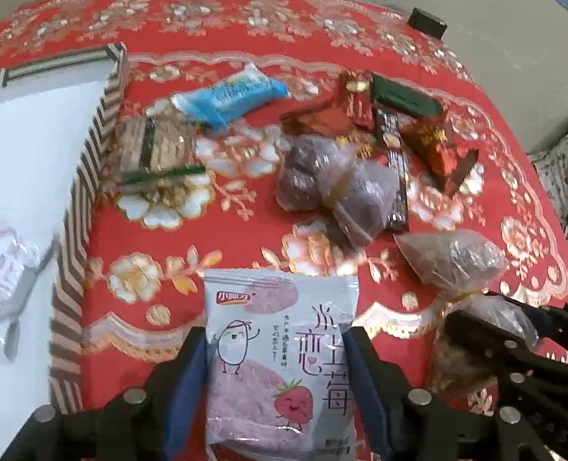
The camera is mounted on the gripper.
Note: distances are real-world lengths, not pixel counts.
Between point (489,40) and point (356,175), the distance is 755 mm.
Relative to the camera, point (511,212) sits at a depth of 262 mm.
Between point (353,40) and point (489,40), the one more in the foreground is point (353,40).
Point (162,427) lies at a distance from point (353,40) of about 447 mm.
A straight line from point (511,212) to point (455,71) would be 277 mm long.
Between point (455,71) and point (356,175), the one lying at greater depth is point (455,71).
